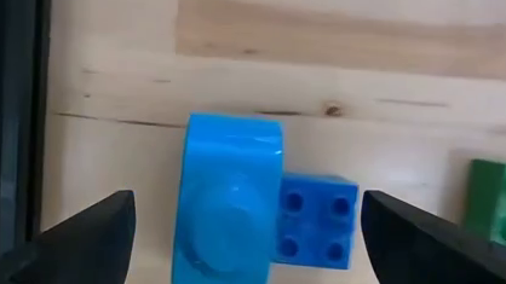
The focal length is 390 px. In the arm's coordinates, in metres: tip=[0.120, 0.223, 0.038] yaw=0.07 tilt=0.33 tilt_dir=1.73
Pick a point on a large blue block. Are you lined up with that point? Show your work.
Large blue block: pixel (229, 221)
Going straight down, the gripper lands at: (251, 206)
Error right in the image ~ -0.006 m
Error up in the image ~ -0.005 m
Image right, in the arm's axes = (cos(yaw), sin(yaw)) = (cos(0.07), sin(0.07)) = (0.998, 0.070)
Image up, in the arm's axes = (-sin(yaw), cos(yaw)) = (-0.070, 0.998)
Move = error right * image right + error up * image up = -0.006 * (0.998, 0.070) + (-0.005) * (-0.070, 0.998) = (-0.006, -0.005) m
Goal = tip + move = (0.120, 0.223) + (-0.006, -0.005) = (0.114, 0.218) m
Length of the move = sqrt((-0.006)**2 + (-0.005)**2) = 0.008 m
Lined up (within 0.02 m)? 0.008 < 0.02, so yes
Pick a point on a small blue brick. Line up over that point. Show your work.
Small blue brick: pixel (318, 221)
Going straight down, the gripper lands at: (251, 206)
Error right in the image ~ 0.025 m
Error up in the image ~ -0.010 m
Image right, in the arm's axes = (cos(yaw), sin(yaw)) = (cos(0.07), sin(0.07)) = (0.998, 0.070)
Image up, in the arm's axes = (-sin(yaw), cos(yaw)) = (-0.070, 0.998)
Move = error right * image right + error up * image up = 0.025 * (0.998, 0.070) + (-0.010) * (-0.070, 0.998) = (0.026, -0.008) m
Goal = tip + move = (0.120, 0.223) + (0.026, -0.008) = (0.146, 0.215) m
Length of the move = sqrt(0.026**2 + (-0.008)**2) = 0.027 m
Lined up already (within 0.02 m)? 0.027 >= 0.02, so no
